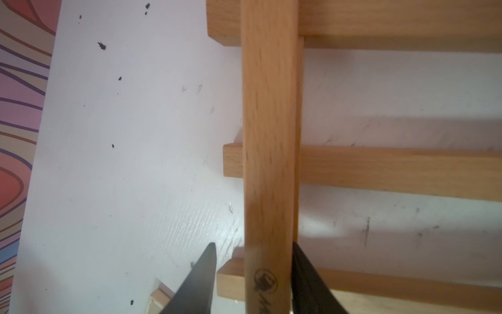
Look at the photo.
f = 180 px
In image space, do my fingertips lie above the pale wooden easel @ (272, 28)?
no

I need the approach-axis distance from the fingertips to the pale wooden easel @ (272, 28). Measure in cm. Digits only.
1.6

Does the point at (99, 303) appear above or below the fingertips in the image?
below

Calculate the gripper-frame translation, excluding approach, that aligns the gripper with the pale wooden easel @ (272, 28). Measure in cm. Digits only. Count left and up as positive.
(-0.8, 9.8)

